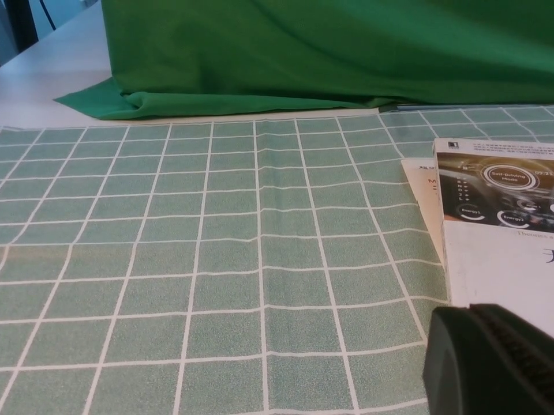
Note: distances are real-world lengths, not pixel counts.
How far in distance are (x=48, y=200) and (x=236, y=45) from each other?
23.8 centimetres

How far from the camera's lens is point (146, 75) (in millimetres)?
523

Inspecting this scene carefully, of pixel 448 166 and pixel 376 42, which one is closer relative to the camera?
pixel 448 166

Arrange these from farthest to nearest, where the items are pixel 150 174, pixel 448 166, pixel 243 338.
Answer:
pixel 150 174, pixel 448 166, pixel 243 338

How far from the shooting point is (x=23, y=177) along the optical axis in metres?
0.446

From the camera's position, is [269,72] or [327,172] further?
[269,72]

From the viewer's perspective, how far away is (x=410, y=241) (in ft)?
1.197

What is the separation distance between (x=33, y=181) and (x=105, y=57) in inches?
12.69

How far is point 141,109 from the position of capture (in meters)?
0.527

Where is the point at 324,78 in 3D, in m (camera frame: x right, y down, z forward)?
(0.050, -0.138, 0.560)

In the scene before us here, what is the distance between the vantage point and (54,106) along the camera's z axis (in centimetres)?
57.0

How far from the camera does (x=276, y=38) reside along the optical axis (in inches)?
20.79

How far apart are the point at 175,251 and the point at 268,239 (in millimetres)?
65

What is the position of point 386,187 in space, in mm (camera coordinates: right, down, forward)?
(90, -16, 429)

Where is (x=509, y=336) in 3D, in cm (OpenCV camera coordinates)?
(4.5, 2.5, 10.1)

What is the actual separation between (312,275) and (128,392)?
0.133 metres

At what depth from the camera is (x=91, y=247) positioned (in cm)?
36.3

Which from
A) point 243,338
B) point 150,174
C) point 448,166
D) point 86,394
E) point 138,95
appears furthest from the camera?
point 138,95

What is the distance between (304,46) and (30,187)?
0.971ft

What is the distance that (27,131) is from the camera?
52.0 cm

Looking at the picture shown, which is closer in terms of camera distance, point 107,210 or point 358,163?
point 107,210

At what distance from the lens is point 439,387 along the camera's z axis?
0.358 ft

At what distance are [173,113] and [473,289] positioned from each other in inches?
14.22
